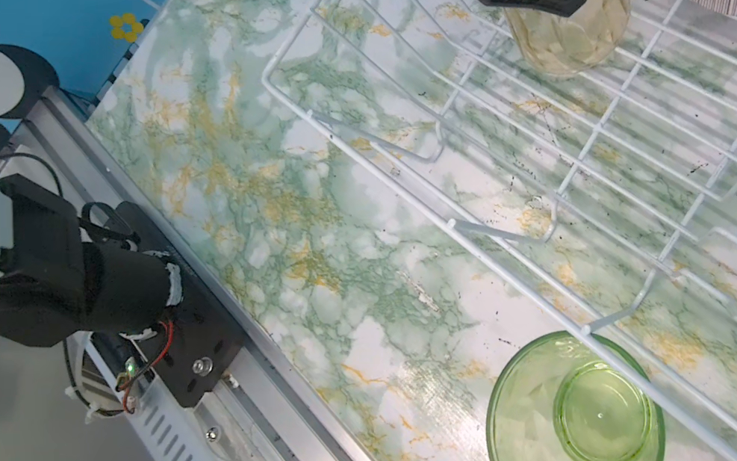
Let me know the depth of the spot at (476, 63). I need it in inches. 15.4 inches
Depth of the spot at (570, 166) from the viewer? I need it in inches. 12.1 inches
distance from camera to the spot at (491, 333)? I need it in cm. 33.5 centimetres
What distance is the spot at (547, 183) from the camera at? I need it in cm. 33.5 centimetres
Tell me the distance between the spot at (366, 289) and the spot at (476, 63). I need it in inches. 7.3 inches
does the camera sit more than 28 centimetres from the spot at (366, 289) yes
